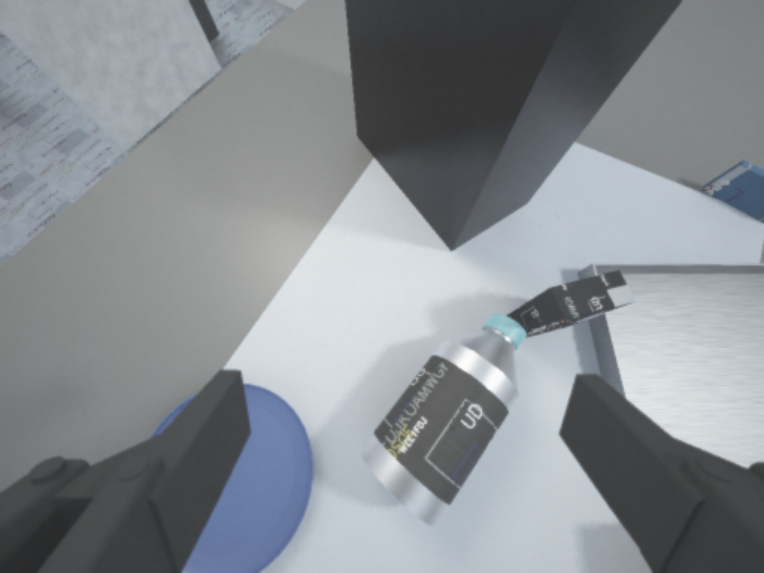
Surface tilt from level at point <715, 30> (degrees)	0°
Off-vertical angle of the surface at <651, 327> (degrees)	90°
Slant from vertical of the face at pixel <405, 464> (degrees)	75°
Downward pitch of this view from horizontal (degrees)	70°
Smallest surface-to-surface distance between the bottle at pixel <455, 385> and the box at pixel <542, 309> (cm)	0.6cm
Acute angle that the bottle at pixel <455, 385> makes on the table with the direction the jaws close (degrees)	51°
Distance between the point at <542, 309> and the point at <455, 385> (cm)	8.4cm
